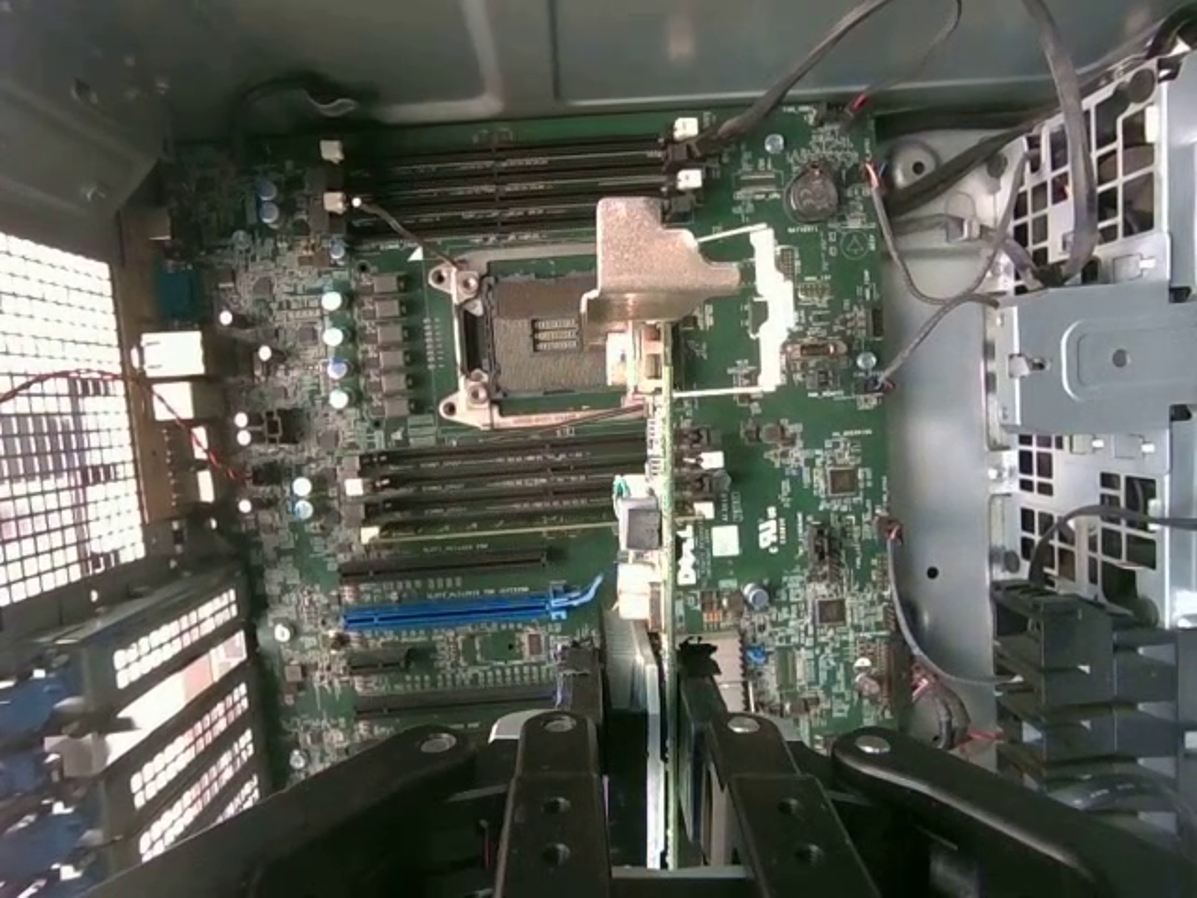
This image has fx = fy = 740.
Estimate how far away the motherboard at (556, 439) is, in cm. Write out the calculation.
Actual size ≈ 28.3 cm
Opposite edges: (229, 460), (883, 420)
Size in pixels = sqrt((883 - 229)^2 + (460 - 420)^2) = 655 px
Depth = focal length * actual size / size in pixels = 740 * 28.3 / 655 = 32.0 cm
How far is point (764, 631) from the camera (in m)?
0.327
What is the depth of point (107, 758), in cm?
22.3
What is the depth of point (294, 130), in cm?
30.5
